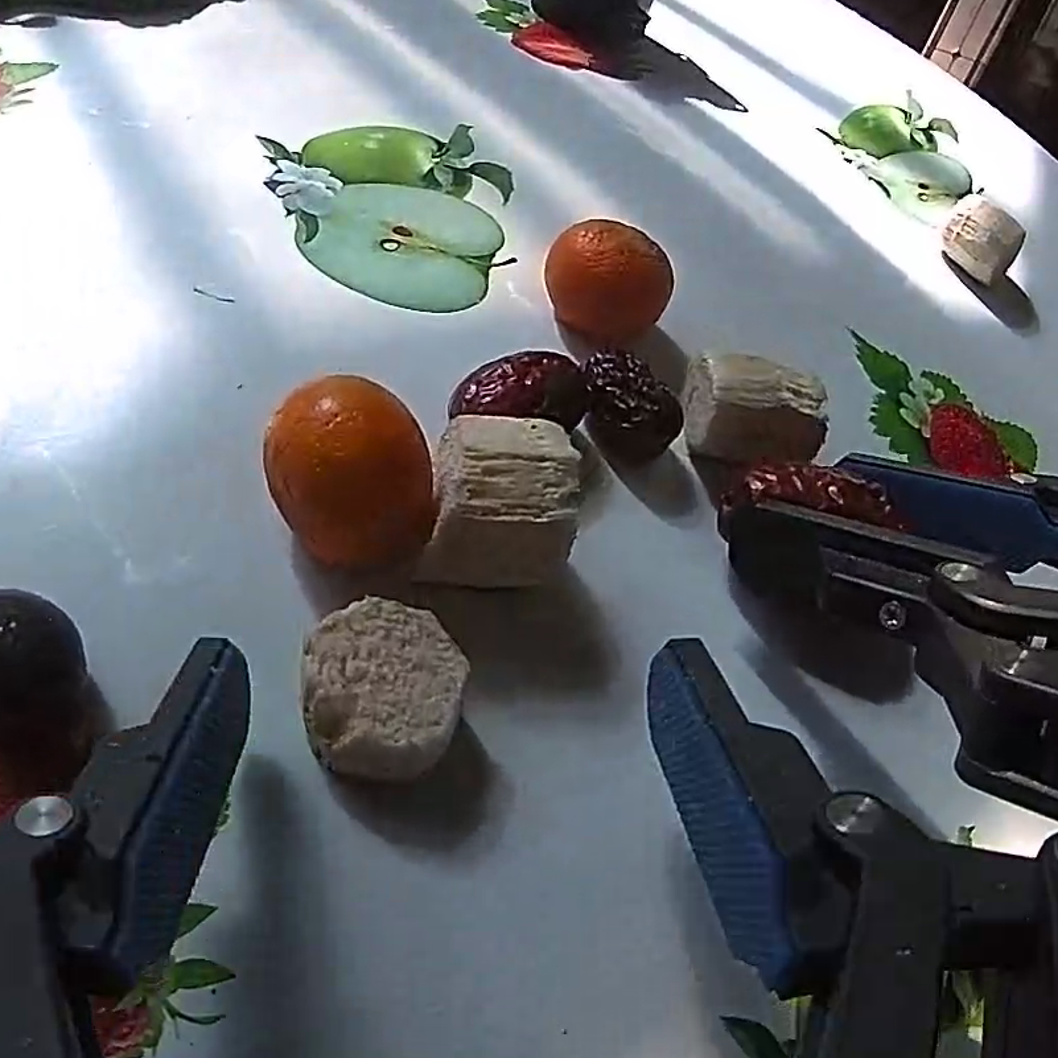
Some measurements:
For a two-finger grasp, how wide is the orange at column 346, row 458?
Approximately 2.8 cm.
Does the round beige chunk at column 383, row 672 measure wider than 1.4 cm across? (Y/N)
Y
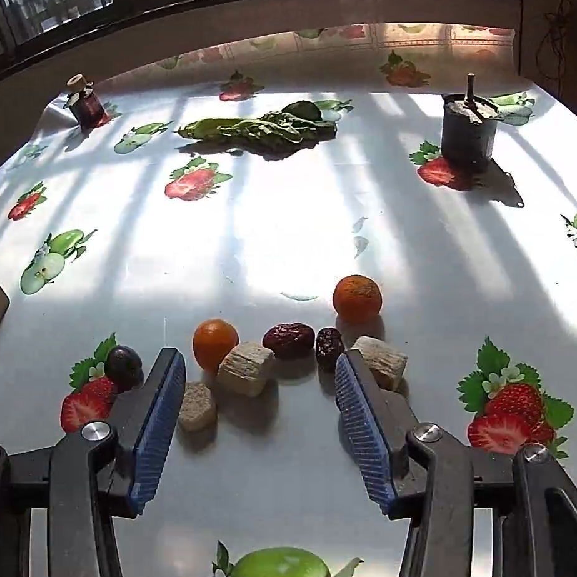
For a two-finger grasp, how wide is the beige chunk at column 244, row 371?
Approximately 2.7 cm.
